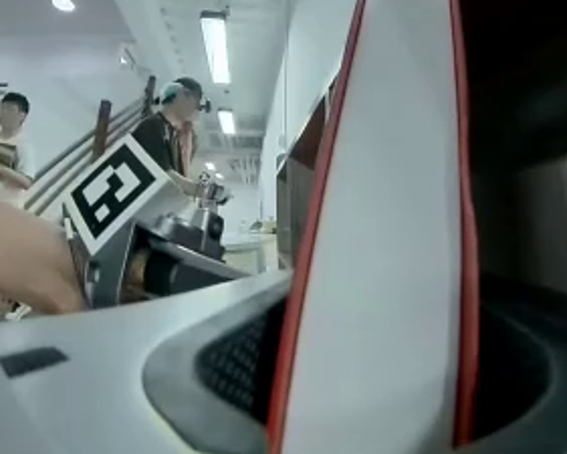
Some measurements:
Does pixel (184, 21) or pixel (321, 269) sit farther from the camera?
pixel (184, 21)
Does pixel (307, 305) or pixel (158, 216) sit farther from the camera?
pixel (158, 216)
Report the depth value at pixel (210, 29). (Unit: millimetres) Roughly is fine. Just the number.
2025
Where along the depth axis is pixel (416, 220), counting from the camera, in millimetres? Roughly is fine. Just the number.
73
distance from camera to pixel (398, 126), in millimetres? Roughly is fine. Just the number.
78
